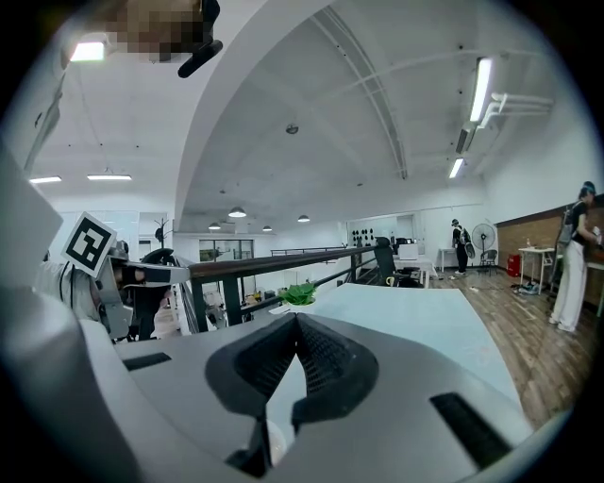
Which sits further from the lens, pixel (x=231, y=181) or pixel (x=287, y=139)? Answer in JSON.

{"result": "pixel (x=231, y=181)"}

Tell me the distance from the camera to pixel (x=219, y=130). [metres] No need to be exact. Answer in JSON.

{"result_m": 2.2}

What's the depth of pixel (x=192, y=239) in this frame (metres)? No need to be exact. Answer in JSON.

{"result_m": 5.4}

Which is more close to camera, pixel (x=328, y=192) or pixel (x=269, y=129)? Answer in JSON.

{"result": "pixel (x=269, y=129)"}

please estimate depth for pixel (x=250, y=167)
[metres] No need to be exact. Answer in JSON.

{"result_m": 3.8}

Next, the distance between pixel (x=231, y=181) and pixel (x=219, y=130). [metres] No need to be exact. Answer in JSON.

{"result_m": 2.3}

